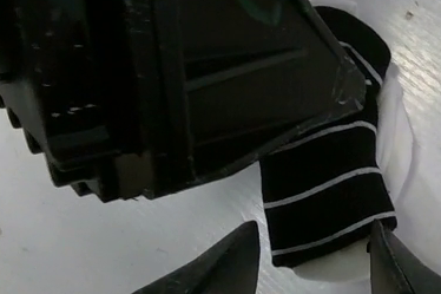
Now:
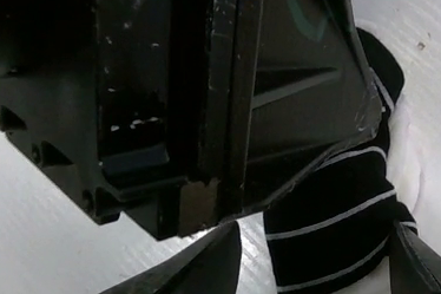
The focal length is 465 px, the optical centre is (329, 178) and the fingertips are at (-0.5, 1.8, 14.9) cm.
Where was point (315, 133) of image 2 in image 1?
[282, 110]
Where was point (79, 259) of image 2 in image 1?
[126, 238]
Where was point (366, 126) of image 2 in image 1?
[347, 100]
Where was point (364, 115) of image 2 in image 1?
[343, 89]
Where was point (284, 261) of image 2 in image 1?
[277, 227]
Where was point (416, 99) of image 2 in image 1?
[408, 69]
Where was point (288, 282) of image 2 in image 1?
[281, 246]
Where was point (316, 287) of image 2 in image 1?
[307, 251]
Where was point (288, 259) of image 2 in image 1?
[280, 225]
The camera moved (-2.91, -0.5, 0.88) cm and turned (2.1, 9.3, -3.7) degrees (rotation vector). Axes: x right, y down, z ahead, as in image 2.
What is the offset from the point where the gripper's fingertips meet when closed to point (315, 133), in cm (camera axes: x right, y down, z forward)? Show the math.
Match in image 1: (282, 110)
Lens distortion: small
Without the rotation = (282, 110) rotated by (-2.1, -9.3, 3.7) degrees = (208, 120)
Parallax in x = 208 - 315 = -107 px
Pixels from centre = 208 - 329 = -121 px
Depth = (focal length · move right - pixels from centre · move ahead) / parallax = (465 · (-2.91) - (-121) · 0.88) / (-107) = (-1353.15 - (-106.48)) / (-107) = -1246.67 / (-107) = 11.7 cm
Right of the camera = (x - centre x) · depth / focal length = (315 - 329) · 11.7 / 465 = -0.4 cm
Down from the camera = (y - centre y) · depth / focal length = (133 - 178) · 11.7 / 465 = -1.1 cm
From the fingertips = (right, down, depth) - fingertips = (-0.4, -1.1, 11.7) - (-0.5, 1.8, 14.9) = (0.1, -2.9, -3.2) cm
Is that point where the fingertips would close? no
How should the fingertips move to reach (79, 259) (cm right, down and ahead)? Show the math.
Match in image 1: (126, 238)
Lens distortion: small
Without the rotation = (126, 238) rotated by (-2.1, -9.3, 3.7) degrees = (22, 245)
Parallax in x = 22 - 79 = -57 px
Pixels from centre = 22 - 329 = -307 px
Depth = (focal length · move right - pixels from centre · move ahead) / parallax = (465 · (-2.91) - (-307) · 0.88) / (-57) = (-1353.15 - (-270.16)) / (-57) = -1082.99 / (-57) = 19.0 cm
Right of the camera = (x - centre x) · depth / focal length = (79 - 329) · 19.0 / 465 = -10.2 cm
Down from the camera = (y - centre y) · depth / focal length = (259 - 178) · 19.0 / 465 = 3.3 cm
From the fingertips = (right, down, depth) - fingertips = (-10.2, 3.3, 19.0) - (-0.5, 1.8, 14.9) = (-9.7, 1.5, 4.1) cm
Is that point where the fingertips would close? no
